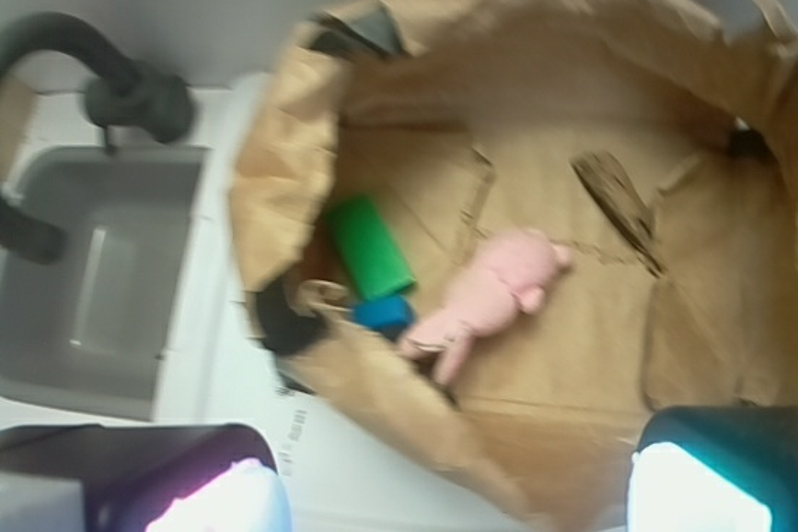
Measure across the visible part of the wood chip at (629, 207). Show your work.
Actual size ~ 2.0 cm
Endpoints: (610, 221), (641, 200)
Size in the image = sqrt((641 - 610)**2 + (221 - 200)**2) = 37 px
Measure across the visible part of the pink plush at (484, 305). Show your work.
Actual size ~ 8.6 cm
Endpoints: (435, 362), (545, 237)
Size in the image = sqrt((545 - 435)**2 + (362 - 237)**2) = 167 px
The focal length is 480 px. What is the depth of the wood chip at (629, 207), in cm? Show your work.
Distance from the camera = focal length * actual size / size in the image = 480 * 2.0 / 37 = 25.9 cm
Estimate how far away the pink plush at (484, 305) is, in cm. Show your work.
Distance from the camera = focal length * actual size / size in the image = 480 * 8.6 / 167 = 24.7 cm
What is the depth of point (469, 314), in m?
0.23
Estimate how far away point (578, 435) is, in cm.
24.6
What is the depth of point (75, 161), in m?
0.34
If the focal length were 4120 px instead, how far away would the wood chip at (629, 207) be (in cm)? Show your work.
Distance from the camera = focal length * actual size / size in the image = 4120 * 2.0 / 37 = 222.7 cm
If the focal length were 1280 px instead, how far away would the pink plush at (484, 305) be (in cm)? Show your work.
Distance from the camera = focal length * actual size / size in the image = 1280 * 8.6 / 167 = 65.9 cm
